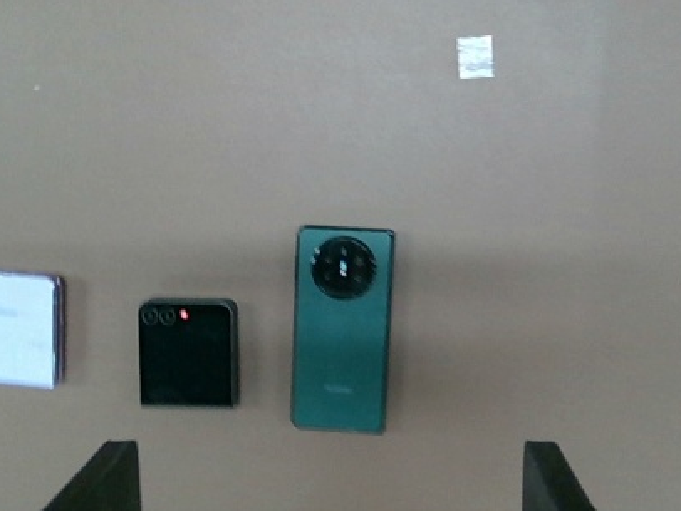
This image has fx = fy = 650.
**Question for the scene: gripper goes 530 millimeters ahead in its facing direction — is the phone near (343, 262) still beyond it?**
nope

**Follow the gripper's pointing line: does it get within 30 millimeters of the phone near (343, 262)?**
yep

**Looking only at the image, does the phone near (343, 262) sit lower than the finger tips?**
nope

